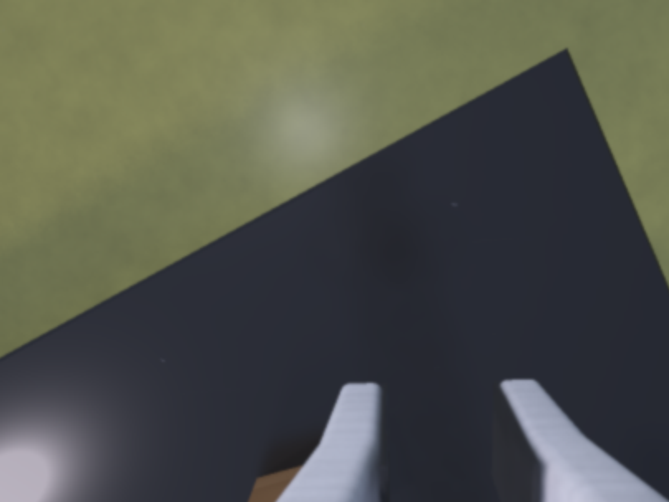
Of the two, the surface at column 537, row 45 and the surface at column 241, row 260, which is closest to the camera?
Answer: The surface at column 241, row 260
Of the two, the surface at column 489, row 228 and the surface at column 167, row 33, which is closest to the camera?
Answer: The surface at column 489, row 228
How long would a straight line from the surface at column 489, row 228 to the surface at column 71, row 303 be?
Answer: 96.8 centimetres
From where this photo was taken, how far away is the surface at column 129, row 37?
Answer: 98.3 centimetres
